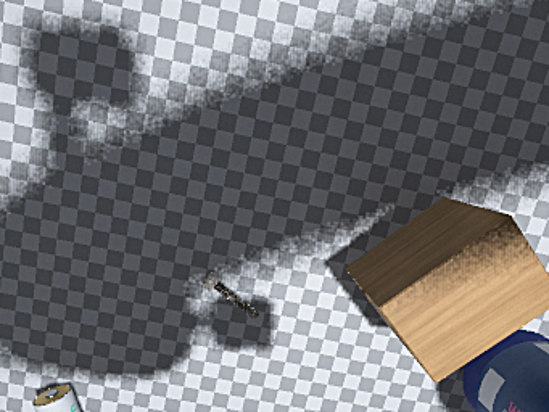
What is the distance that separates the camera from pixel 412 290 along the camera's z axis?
19.0cm

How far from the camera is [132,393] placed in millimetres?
252

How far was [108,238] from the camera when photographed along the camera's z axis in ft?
0.79

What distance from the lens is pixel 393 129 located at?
0.24 m

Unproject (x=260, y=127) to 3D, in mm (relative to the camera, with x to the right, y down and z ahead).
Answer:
(-8, -37, 240)

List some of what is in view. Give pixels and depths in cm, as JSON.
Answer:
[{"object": "bolt", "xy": [227, 295], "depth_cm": 24.2}, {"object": "block", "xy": [454, 284], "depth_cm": 19.1}]

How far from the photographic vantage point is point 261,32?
0.769ft

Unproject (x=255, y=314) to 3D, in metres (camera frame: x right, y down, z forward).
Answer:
(-0.011, 0.058, 0.245)

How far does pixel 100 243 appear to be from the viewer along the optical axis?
24.0cm

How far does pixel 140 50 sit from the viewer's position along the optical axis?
23.1 cm

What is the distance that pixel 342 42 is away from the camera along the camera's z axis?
23.8 centimetres
